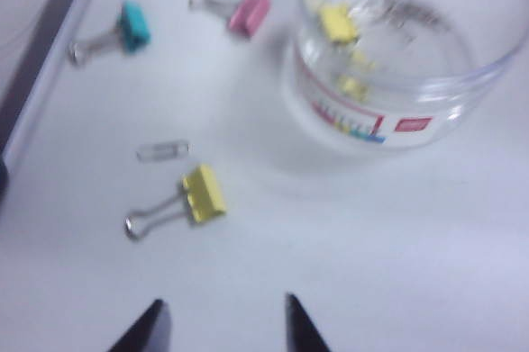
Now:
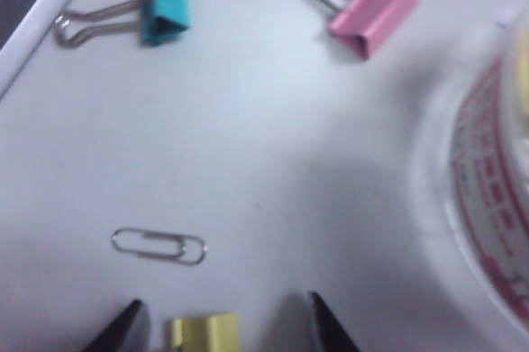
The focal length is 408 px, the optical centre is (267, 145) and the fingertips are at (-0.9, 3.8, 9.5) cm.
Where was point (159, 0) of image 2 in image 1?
[132, 25]
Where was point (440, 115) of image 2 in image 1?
[291, 58]
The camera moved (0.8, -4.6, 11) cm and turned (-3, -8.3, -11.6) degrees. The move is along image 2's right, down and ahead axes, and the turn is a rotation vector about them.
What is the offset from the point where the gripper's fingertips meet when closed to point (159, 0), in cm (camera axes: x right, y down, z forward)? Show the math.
Match in image 1: (132, 25)
Lens distortion: small
With the camera's turn undone = (132, 25) rotated by (3, 8.3, 11.6) degrees = (221, -13)
Parallax in x = 221 - 159 = 62 px
Pixels from centre = 221 - 267 = -46 px
Depth = (focal length * move right - pixels from centre * move ahead) / parallax = (408 * 0.8 - (-46) * 11) / 62 = (326.4 - (-506)) / 62 = 832.4 / 62 = 13.4 cm
Right of the camera = (x - centre x) * depth / focal length = (159 - 267) * 13.4 / 408 = -3.5 cm
Down from the camera = (y - centre y) * depth / focal length = (0 - 145) * 13.4 / 408 = -4.8 cm
From the fingertips = (right, down, depth) - fingertips = (-3.5, -4.8, 13.4) - (-0.9, 3.8, 9.5) = (-2.6, -8.6, 3.9) cm
Between the fingers? no
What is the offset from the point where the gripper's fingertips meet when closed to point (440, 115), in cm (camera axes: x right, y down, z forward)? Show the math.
Match in image 1: (291, 58)
Lens distortion: small
With the camera's turn undone = (291, 58) rotated by (3, 8.3, 11.6) degrees = (372, 46)
Parallax in y = 46 - 115 = -69 px
Pixels from centre = 46 - 145 = -99 px
Depth = (focal length * move down - pixels from centre * move ahead) / parallax = (408 * (-4.6) - (-99) * 11) / (-69) = (-1876.8 - (-1089)) / (-69) = -787.8 / (-69) = 11.4 cm
Right of the camera = (x - centre x) * depth / focal length = (440 - 267) * 11.4 / 408 = 4.8 cm
Down from the camera = (y - centre y) * depth / focal length = (115 - 145) * 11.4 / 408 = -0.8 cm
From the fingertips = (right, down, depth) - fingertips = (4.8, -0.8, 11.4) - (-0.9, 3.8, 9.5) = (5.7, -4.6, 1.9) cm
Between the fingers? no
